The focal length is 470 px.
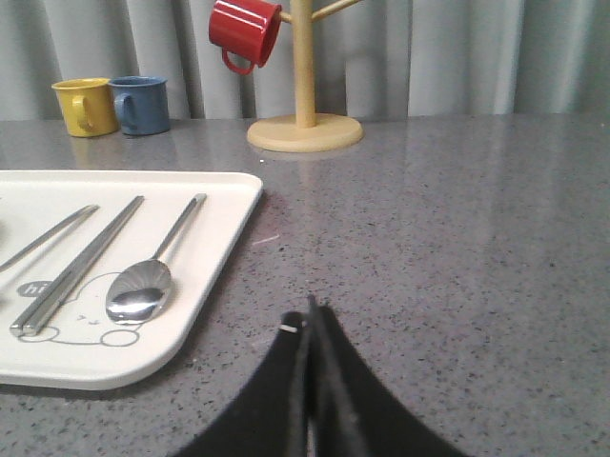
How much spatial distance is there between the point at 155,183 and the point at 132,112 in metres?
0.210

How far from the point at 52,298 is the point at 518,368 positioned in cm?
25.8

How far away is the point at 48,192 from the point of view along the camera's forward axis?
449 mm

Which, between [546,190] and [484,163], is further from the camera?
[484,163]

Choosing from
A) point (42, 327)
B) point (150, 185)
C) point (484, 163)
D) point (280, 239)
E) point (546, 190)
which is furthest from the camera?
point (484, 163)

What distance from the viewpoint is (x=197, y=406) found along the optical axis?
0.209 metres

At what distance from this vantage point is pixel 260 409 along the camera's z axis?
0.238 feet

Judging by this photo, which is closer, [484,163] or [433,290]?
[433,290]

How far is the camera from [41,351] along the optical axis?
0.244 metres

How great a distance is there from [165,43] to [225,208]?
396 mm

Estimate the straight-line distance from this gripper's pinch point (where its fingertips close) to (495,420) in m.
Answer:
0.123

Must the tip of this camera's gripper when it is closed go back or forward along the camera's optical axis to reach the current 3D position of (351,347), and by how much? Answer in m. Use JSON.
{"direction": "back", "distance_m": 0.022}

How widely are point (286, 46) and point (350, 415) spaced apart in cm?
64.0

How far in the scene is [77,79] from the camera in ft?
2.188

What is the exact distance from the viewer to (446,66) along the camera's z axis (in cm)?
64.4

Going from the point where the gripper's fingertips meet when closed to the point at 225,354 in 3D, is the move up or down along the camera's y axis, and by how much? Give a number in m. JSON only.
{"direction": "down", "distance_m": 0.038}

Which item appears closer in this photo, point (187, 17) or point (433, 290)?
point (433, 290)

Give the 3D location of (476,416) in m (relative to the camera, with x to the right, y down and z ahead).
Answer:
(0.073, 0.084, 0.199)

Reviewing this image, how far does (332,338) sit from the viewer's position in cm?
9.6

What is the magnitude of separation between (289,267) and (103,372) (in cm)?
12.9

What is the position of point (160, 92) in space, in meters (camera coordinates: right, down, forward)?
(-0.190, -0.168, 0.635)

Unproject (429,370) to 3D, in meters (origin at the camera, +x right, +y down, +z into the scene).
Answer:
(0.060, 0.072, 0.223)

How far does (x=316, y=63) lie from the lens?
26.25 inches

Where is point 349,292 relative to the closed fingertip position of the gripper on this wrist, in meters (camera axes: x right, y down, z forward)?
(0.026, 0.014, 0.166)

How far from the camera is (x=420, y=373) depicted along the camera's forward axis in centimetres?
22.2

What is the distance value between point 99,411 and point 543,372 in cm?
20.2

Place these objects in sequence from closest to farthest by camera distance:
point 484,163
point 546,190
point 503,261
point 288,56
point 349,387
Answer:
point 349,387
point 503,261
point 546,190
point 484,163
point 288,56
